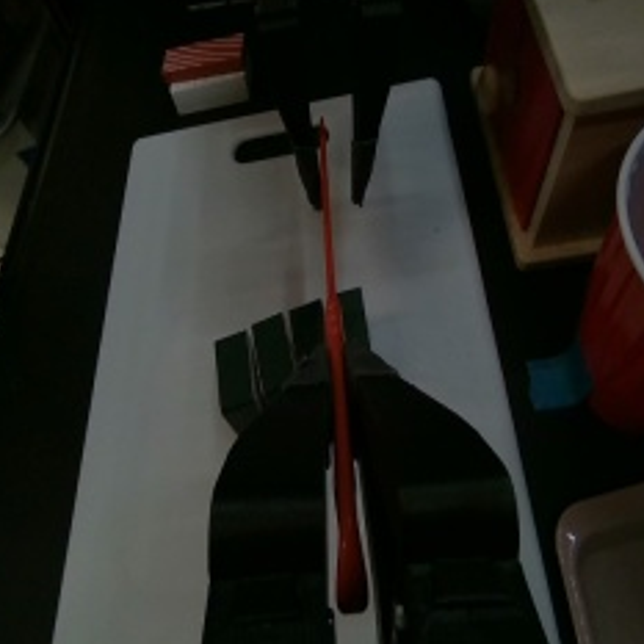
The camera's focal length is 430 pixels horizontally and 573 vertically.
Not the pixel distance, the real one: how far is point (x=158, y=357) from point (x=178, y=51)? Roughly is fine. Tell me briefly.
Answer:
About 20 cm.
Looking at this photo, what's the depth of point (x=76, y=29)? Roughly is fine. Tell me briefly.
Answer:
Its depth is about 46 cm.
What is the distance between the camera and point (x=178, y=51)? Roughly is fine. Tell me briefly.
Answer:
36 cm.
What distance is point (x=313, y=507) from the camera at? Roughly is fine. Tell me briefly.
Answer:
It's roughly 7 cm from the lens.
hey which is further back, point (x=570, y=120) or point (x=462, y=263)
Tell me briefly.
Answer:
Point (x=462, y=263) is farther.
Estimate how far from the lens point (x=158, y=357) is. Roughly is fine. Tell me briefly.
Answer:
Maybe 29 cm.
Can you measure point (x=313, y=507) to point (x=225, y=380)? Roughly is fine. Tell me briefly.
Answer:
That's roughly 18 cm.
